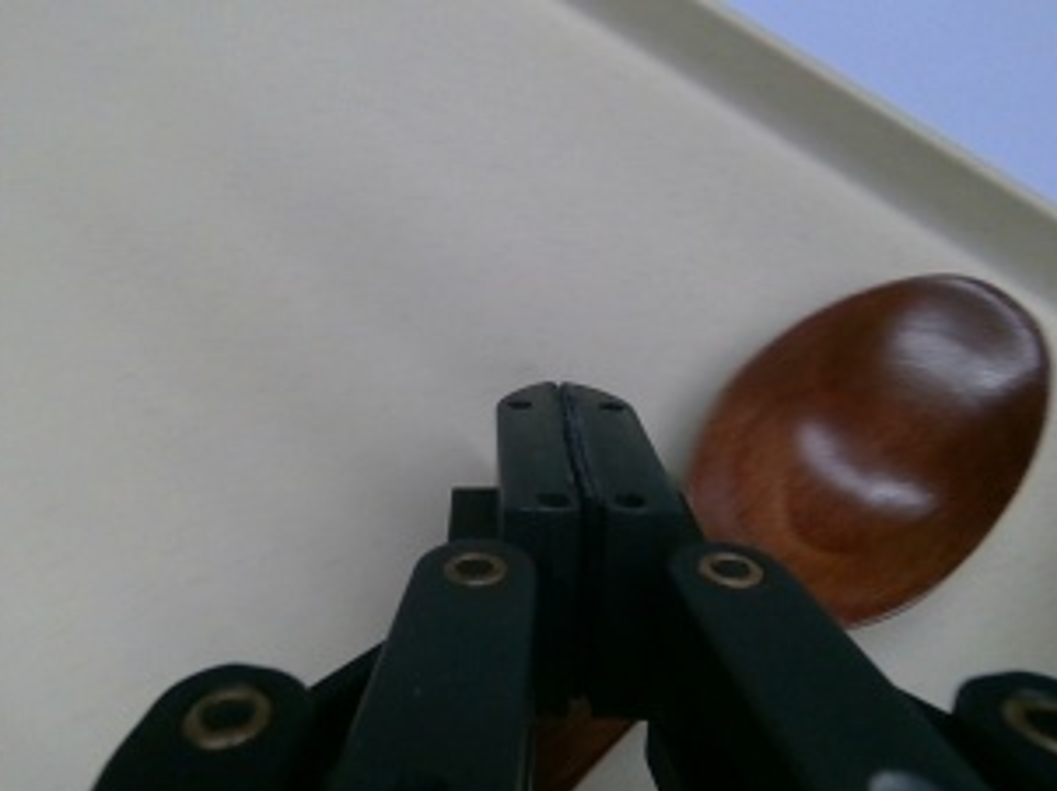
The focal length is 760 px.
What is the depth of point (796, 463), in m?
0.113
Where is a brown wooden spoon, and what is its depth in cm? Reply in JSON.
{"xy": [880, 446], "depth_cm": 11.2}
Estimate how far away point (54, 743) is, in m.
0.100
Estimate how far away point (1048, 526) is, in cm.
12.2
